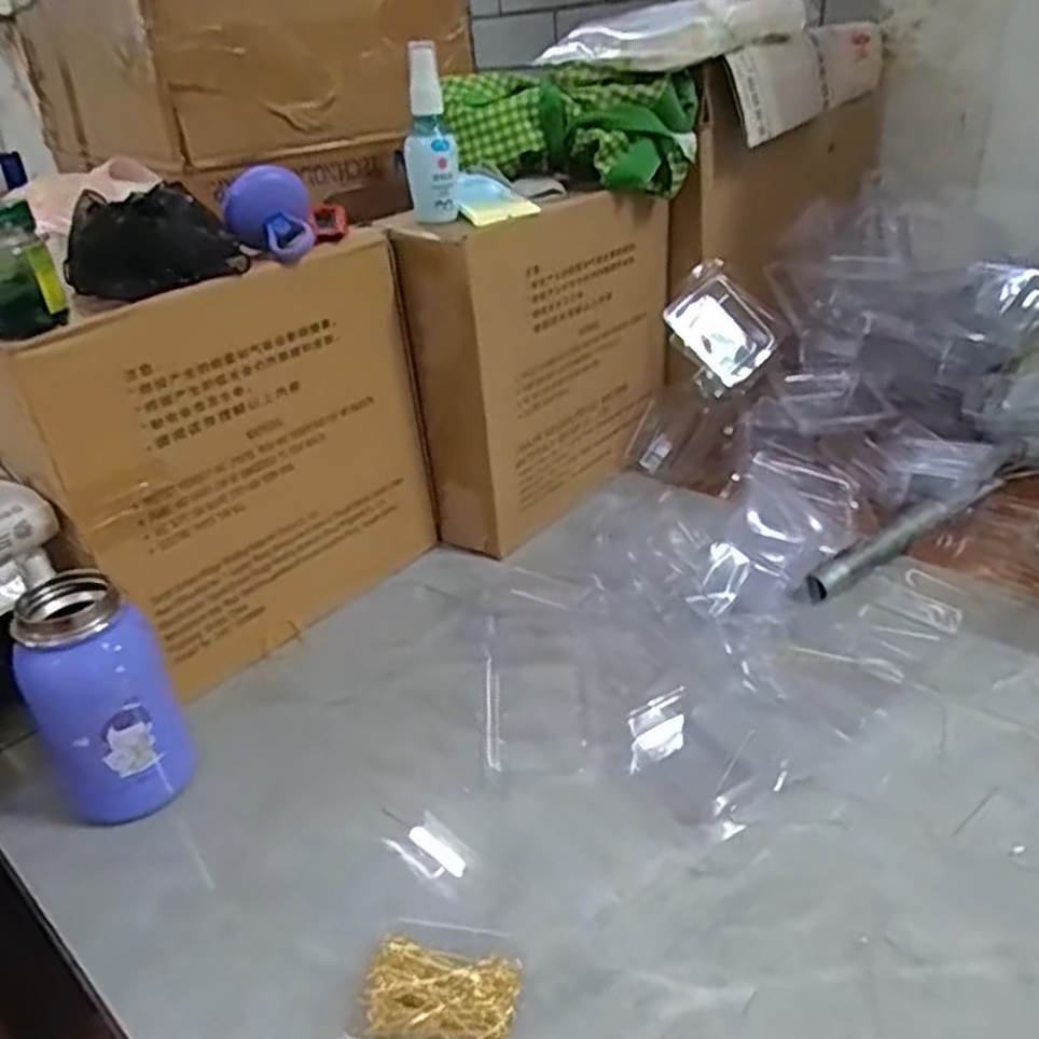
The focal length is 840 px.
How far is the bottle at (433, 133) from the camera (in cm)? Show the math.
Edges: (414, 40), (437, 225)
Actual size ≈ 13.6 cm
Size in the image = √((437 - 414)² + (225 - 40)²) = 186 px
Depth = focal length × actual size / size in the image = 840 × 13.6 / 186 = 61.4 cm
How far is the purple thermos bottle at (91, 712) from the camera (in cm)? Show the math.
Edges: (48, 580), (156, 812)
Actual size ≈ 15.0 cm
Size in the image = √((156 - 48)² + (812 - 580)²) = 256 px
Depth = focal length × actual size / size in the image = 840 × 15.0 / 256 = 49.2 cm
